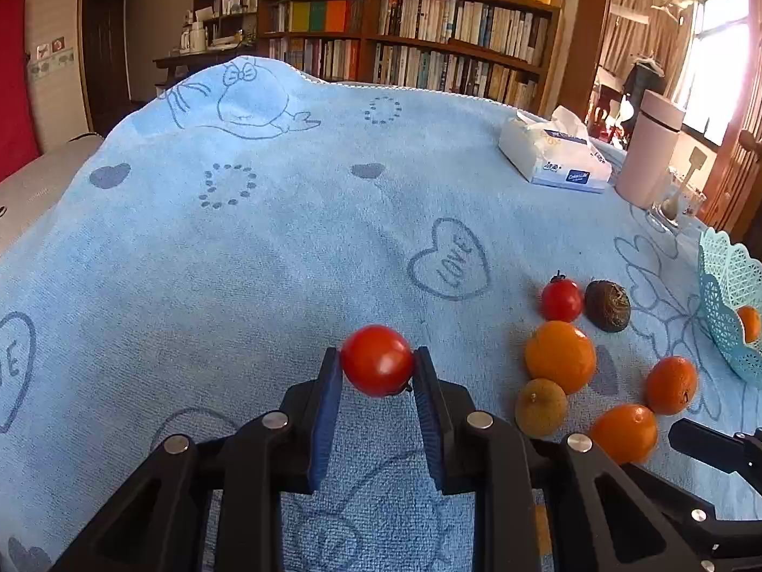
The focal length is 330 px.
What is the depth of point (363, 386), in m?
0.11
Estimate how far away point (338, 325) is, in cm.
17.4
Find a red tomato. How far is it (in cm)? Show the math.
Pixel: (376, 360)
Opposite edges: (359, 330), (397, 393)
Apparent span = √((397 - 359)² + (393 - 330)²) = 74 px
True span ≈ 2.7 cm
Distance from the camera = focal length · true span / apparent span = 330 · 2.7 / 74 = 12.0 cm
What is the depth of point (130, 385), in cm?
12.5
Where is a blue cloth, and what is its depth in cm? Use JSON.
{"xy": [272, 251], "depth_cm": 20.7}
